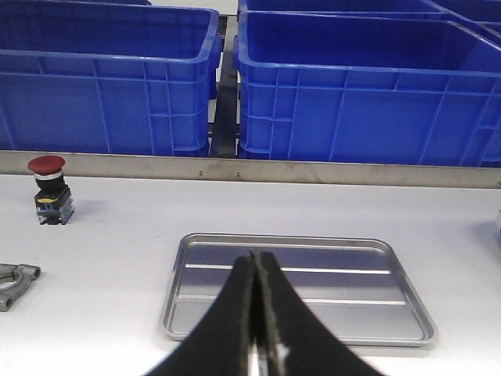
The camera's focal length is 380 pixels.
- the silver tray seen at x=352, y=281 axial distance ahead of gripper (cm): 23.5
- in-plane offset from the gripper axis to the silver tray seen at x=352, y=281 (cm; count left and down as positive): (-10.2, 16.5)
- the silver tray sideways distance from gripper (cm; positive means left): -10.2
